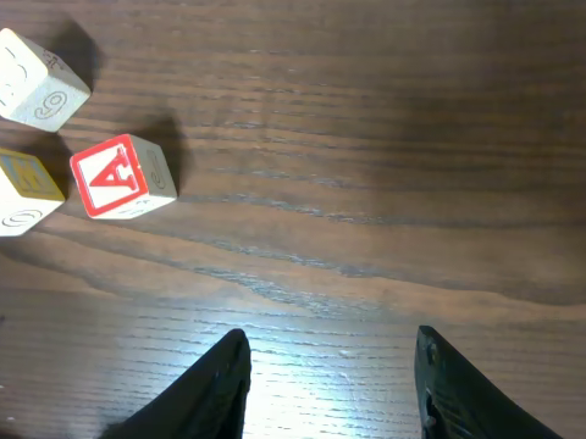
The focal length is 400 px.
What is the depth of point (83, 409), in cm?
20.2
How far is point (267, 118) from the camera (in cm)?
19.8
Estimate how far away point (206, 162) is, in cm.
19.9
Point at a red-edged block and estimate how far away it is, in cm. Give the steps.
Location: (121, 170)
Edges: (79, 193), (164, 163)
Apparent size = √((164 - 79)² + (193 - 163)²) = 90 px
Real size ≈ 3.9 cm
Depth = focal length × real size / apparent size = 400 × 3.9 / 90 = 17.3 cm
